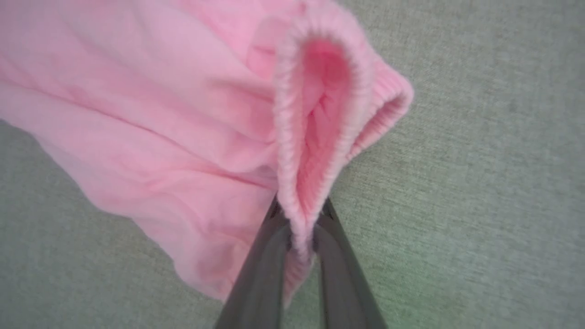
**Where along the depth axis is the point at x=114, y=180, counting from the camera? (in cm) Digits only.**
10.4

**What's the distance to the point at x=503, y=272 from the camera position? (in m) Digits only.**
0.085

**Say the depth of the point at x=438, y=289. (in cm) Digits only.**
8.7

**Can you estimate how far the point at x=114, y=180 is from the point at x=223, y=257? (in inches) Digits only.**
2.5

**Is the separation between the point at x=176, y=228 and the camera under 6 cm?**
no

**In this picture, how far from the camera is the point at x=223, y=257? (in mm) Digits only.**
98

